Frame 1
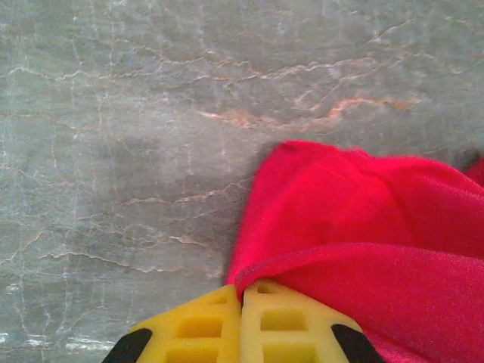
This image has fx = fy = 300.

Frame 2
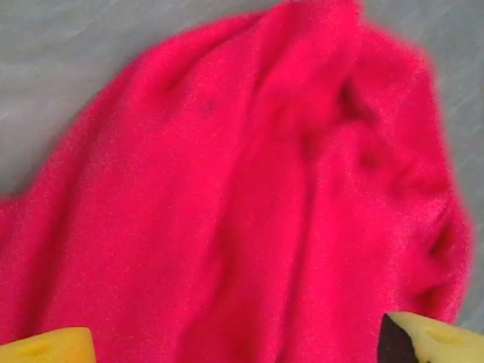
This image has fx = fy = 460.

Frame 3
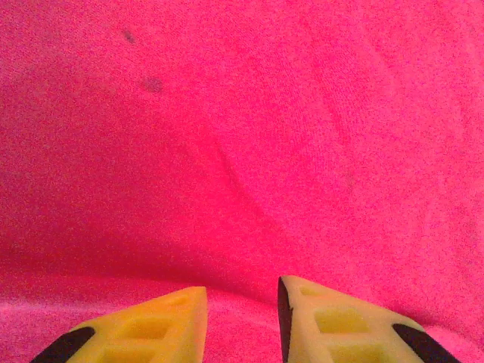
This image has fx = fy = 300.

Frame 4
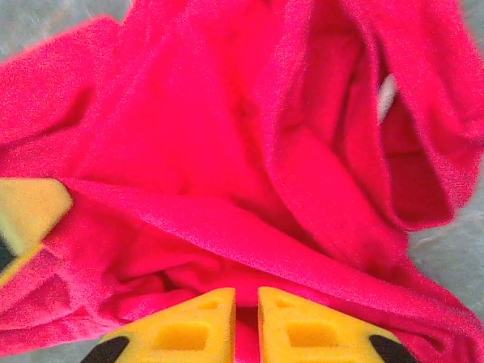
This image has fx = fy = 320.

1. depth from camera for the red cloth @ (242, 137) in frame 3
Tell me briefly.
Somewhere near 0.133 m.
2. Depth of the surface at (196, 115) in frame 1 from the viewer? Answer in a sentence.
The camera is 0.183 m from the surface at (196, 115) in frame 1.
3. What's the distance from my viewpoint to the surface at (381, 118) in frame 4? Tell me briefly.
Somewhere near 0.152 m.
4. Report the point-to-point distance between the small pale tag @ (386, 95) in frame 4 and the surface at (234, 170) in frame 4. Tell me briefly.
Somewhere around 0.084 m.
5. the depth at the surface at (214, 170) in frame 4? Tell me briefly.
Somewhere near 0.175 m.
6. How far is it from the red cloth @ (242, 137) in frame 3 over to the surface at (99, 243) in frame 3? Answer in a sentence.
They're about 0.073 m apart.
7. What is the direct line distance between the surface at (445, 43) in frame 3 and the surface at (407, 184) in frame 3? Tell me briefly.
Close to 0.088 m.
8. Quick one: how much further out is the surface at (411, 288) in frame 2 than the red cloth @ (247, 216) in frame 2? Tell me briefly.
0.059 m behind.
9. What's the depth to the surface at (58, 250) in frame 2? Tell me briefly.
Close to 0.198 m.
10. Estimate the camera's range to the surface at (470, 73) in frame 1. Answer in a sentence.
It's 0.258 m away.
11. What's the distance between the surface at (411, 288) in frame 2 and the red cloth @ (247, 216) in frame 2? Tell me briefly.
approx 0.133 m
